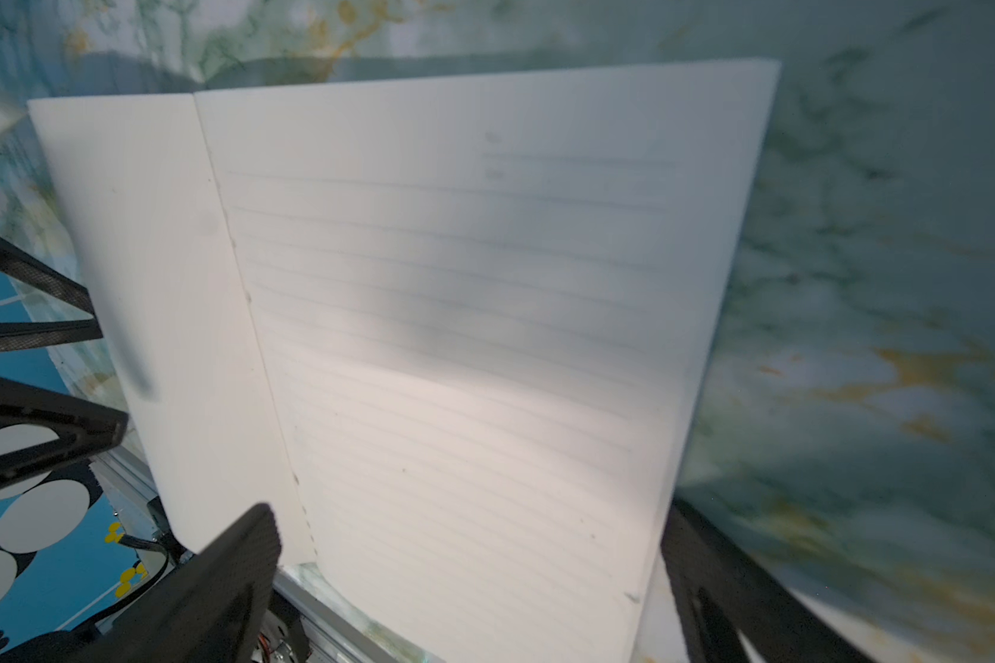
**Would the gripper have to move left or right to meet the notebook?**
left

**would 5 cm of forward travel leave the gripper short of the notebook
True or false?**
false

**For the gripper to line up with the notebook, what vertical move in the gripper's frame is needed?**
up: 4.5 cm

